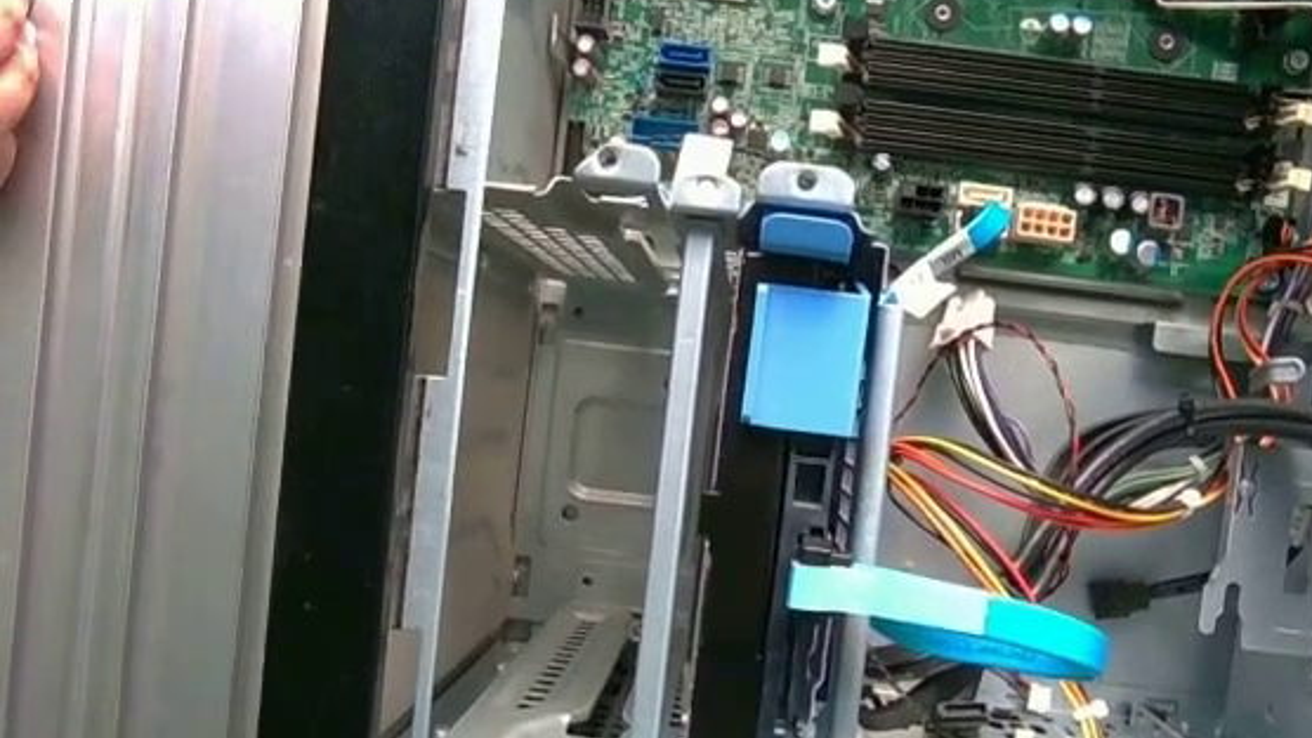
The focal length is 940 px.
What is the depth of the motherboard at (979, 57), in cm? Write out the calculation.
Physical span ≈ 23.7 cm
Edges: (575, 17), (1308, 90)
Apparent span = √((1308 - 575)² + (90 - 17)²) = 737 px
Distance = focal length × physical span / apparent span = 940 × 23.7 / 737 = 30.2 cm
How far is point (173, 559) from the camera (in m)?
0.331
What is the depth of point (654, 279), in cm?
28.5
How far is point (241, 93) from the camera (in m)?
0.325
